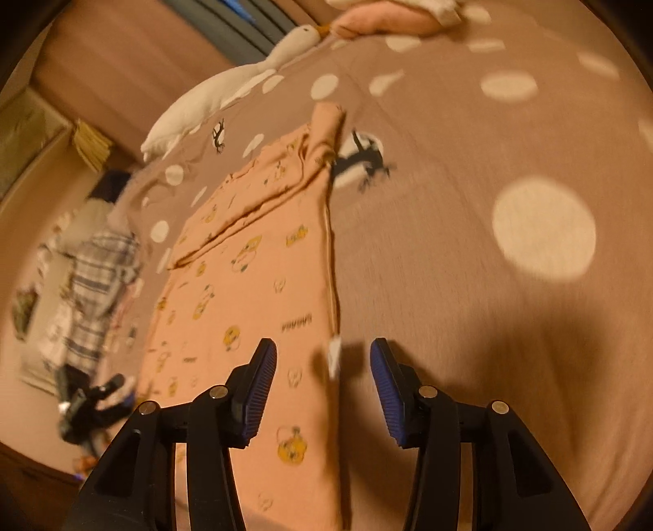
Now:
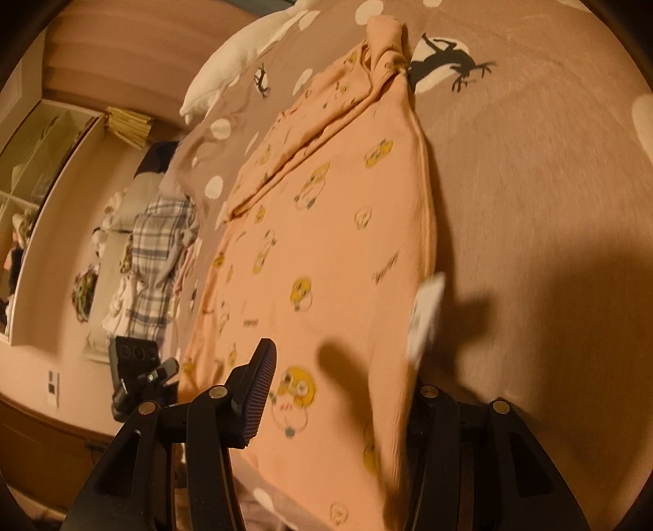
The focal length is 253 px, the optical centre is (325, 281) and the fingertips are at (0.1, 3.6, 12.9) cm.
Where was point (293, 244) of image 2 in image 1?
[228, 299]
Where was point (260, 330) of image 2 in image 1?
[198, 366]
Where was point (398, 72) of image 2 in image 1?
[325, 166]
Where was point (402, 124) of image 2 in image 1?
[316, 220]
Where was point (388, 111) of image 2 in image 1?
[309, 204]
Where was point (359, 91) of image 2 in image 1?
[293, 178]
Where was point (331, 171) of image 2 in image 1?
[261, 244]
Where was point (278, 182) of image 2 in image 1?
[219, 243]
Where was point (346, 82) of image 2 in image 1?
[285, 163]
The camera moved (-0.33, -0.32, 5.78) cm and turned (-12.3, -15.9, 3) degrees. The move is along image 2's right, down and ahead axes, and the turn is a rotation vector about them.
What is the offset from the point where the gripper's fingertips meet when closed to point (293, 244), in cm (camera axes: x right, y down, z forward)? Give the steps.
In image 1: (228, 299)
Lens distortion: small
With the camera's turn undone = (228, 299) rotated by (12.3, 15.9, -3) degrees = (302, 248)
Parallax in x = 302 - 293 = 9 px, too small to triangulate
Estimated depth ≈ 19.4 cm
Right of the camera = (x - centre x) × depth / focal length = (293 - 325) × 19.4 / 253 = -2.5 cm
Down from the camera = (y - centre y) × depth / focal length = (244 - 281) × 19.4 / 253 = -2.8 cm
Offset = (right, down, depth) - fingertips = (-2.5, -2.8, 19.4) - (0.1, 3.6, 12.9) = (-2.6, -6.4, 6.5) cm
Between the fingers? no
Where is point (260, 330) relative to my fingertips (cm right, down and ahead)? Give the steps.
In image 1: (198, 366)
Lens distortion: too large to triangulate
Estimated depth ≈ 20.0 cm
Right of the camera ≈ -5.4 cm
Down from the camera ≈ 4.0 cm
Offset = (right, down, depth) - fingertips = (-5.4, 4.0, 20.0) - (0.1, 3.6, 12.9) = (-5.5, 0.4, 7.1) cm
Between the fingers? no
